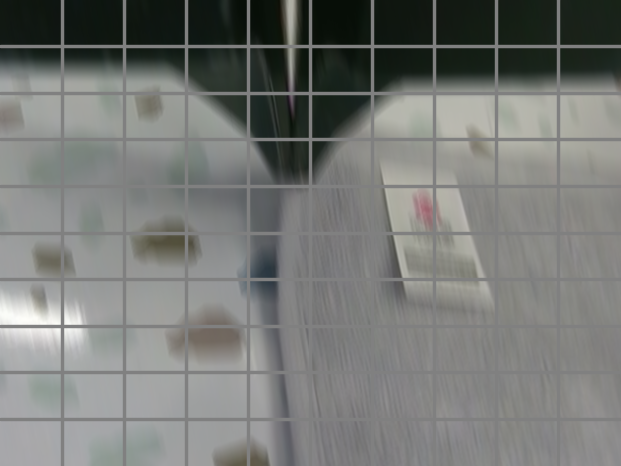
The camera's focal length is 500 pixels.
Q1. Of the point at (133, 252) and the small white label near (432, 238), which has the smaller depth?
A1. The point at (133, 252)

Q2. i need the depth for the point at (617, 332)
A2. 18.0 cm

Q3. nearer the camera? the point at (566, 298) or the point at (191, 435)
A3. The point at (191, 435)

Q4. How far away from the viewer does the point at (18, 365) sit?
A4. 12.0 cm

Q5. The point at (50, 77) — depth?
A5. 16.3 cm

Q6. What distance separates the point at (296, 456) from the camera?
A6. 12.7 cm

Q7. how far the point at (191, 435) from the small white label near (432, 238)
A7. 9.9 cm

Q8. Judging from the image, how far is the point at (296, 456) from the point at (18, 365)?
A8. 7.3 cm

